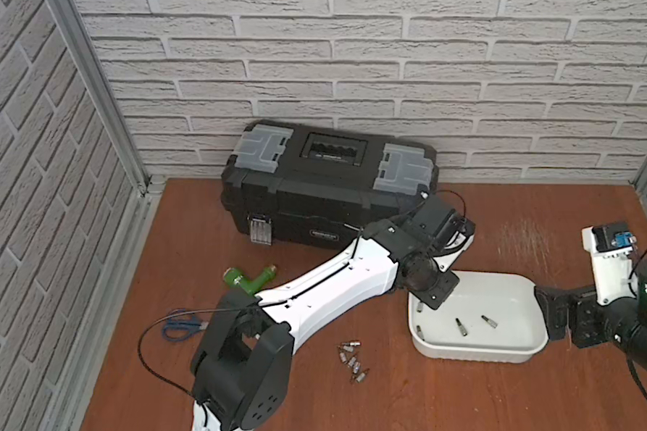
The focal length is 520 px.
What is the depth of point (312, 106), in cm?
111.1
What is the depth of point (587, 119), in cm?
113.3
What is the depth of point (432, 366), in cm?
93.9
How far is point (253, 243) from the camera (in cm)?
107.9
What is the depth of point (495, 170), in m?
1.25
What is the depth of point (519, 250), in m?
1.11
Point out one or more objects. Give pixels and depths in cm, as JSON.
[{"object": "black plastic toolbox", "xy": [337, 183], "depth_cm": 98.2}]
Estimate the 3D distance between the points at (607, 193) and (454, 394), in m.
0.63
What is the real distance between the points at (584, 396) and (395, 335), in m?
0.34
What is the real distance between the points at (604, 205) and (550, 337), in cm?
67.3
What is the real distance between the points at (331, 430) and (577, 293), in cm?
47.3
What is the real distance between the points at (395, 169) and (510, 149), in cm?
34.5
